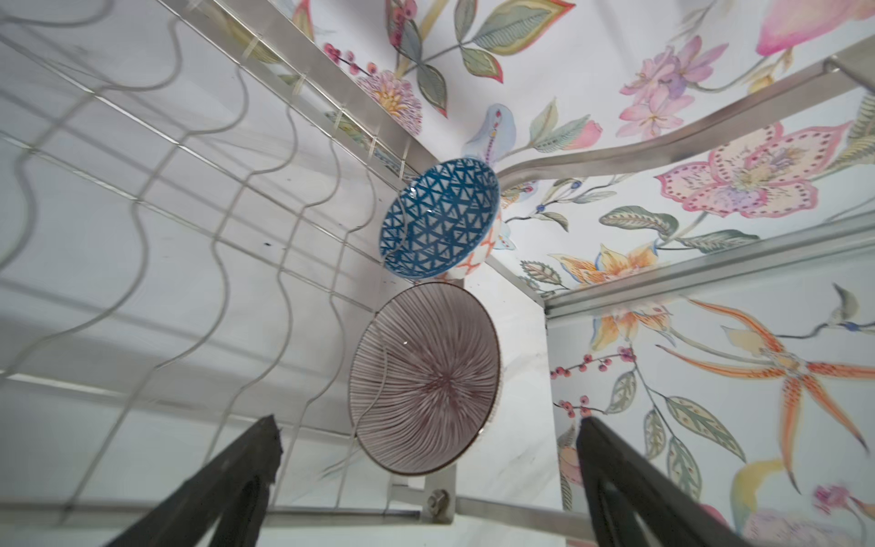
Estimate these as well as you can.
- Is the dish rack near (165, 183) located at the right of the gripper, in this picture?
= no
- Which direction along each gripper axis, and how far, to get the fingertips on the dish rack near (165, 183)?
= 0.141 meters left, 0.047 meters up and 0.107 meters forward
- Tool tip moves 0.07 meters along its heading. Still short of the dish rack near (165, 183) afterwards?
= yes
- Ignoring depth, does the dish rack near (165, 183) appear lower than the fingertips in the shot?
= no
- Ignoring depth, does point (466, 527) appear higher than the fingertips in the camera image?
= no
